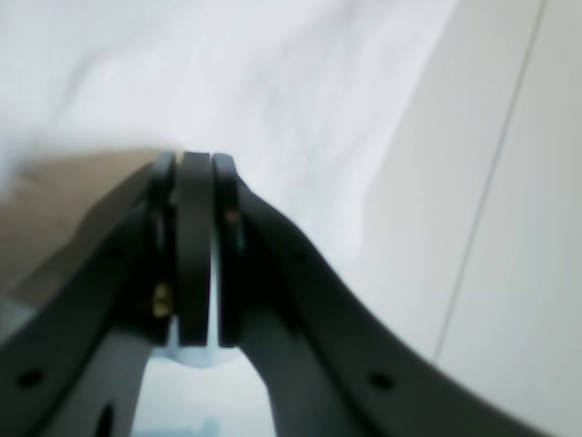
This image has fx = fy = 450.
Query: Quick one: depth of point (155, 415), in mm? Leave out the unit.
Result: 167
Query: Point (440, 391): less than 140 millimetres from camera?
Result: Yes.
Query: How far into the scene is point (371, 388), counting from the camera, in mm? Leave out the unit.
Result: 58
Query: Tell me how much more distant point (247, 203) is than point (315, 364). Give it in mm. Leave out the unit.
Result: 34
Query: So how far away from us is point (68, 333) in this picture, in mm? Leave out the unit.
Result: 60
